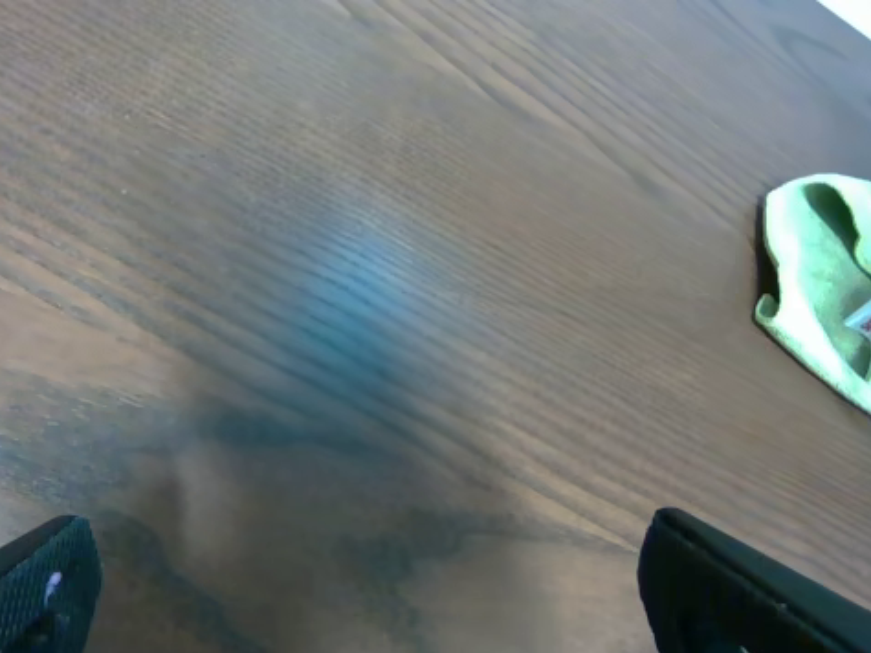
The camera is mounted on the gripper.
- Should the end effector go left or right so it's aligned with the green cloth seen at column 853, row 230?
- Right
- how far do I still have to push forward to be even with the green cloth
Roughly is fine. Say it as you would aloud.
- Ten inches
